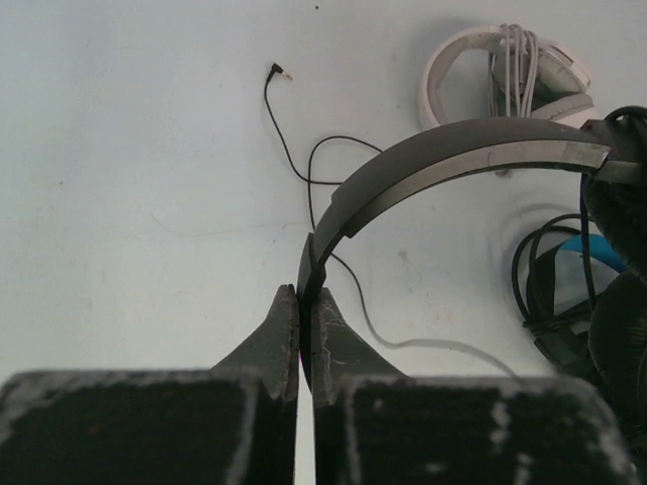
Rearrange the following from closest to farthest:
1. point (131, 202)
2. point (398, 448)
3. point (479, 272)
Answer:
point (398, 448) → point (131, 202) → point (479, 272)

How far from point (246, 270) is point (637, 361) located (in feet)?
1.151

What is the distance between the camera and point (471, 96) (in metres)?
0.562

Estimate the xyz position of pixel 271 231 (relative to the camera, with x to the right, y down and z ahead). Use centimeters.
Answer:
(-5.6, -1.1, 46.7)

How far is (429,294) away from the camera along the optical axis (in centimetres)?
48.8

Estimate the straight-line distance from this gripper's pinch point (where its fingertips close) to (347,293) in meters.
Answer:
0.322

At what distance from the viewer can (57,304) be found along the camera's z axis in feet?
1.326

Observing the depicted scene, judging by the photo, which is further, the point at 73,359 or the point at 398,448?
the point at 73,359

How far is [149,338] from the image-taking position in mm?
415

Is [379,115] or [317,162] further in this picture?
[379,115]

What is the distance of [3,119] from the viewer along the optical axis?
434mm

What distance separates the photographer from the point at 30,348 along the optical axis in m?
0.390

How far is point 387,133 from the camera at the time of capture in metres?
0.528

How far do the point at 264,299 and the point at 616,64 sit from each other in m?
0.613

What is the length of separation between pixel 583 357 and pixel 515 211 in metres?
0.183

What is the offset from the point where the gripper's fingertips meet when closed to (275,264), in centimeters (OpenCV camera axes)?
(-4.5, 0.5, 31.0)

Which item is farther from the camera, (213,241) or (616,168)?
(213,241)

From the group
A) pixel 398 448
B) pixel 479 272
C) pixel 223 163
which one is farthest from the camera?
pixel 479 272

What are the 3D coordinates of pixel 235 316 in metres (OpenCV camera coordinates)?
(-0.090, 0.075, 0.437)

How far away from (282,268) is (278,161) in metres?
0.122

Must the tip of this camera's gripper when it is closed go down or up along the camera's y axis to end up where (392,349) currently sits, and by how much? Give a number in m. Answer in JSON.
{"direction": "down", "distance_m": 0.095}

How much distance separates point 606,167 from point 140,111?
466 mm

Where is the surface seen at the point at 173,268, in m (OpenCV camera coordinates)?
(-0.152, 0.026, 0.436)

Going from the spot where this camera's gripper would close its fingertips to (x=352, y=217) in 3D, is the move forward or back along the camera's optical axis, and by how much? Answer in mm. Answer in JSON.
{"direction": "back", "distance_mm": 33}

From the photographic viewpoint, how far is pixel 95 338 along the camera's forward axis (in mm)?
404

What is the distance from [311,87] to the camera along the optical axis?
0.522 m

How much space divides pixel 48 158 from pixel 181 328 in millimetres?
223
